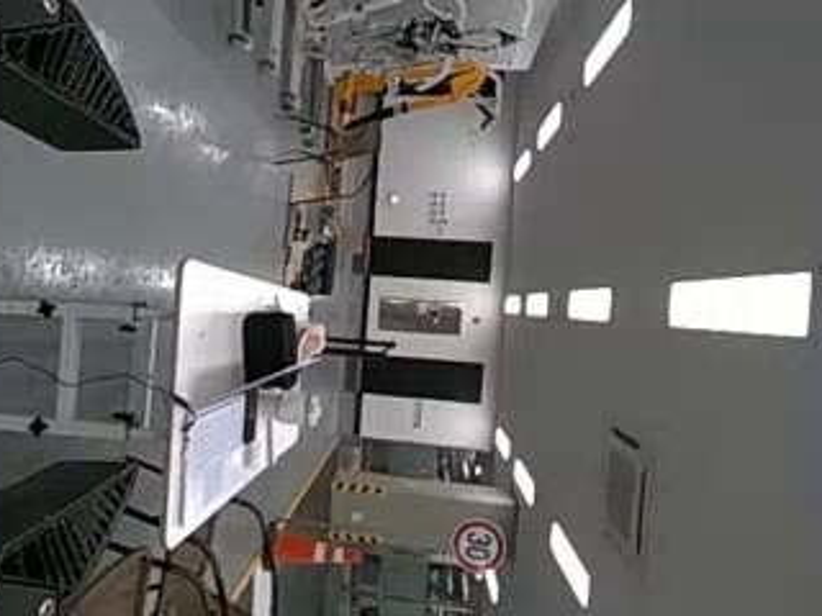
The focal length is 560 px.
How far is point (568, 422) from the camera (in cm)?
547.7
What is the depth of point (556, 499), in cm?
570.8
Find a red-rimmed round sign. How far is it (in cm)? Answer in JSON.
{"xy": [479, 545], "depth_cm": 460.0}
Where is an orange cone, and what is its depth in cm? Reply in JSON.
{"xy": [299, 550], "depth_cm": 456.4}
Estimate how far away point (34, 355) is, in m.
1.732
